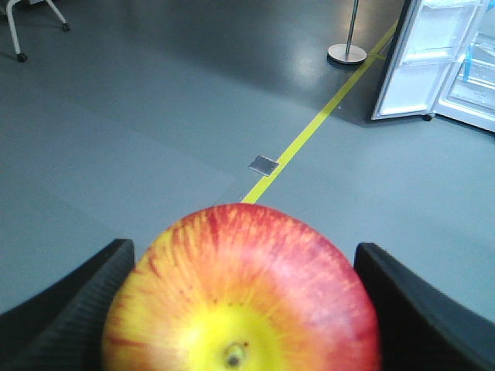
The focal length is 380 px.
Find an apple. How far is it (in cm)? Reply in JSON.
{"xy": [240, 289], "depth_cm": 9.1}
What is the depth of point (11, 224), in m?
1.547
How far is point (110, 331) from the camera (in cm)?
8.8
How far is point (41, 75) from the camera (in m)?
2.380
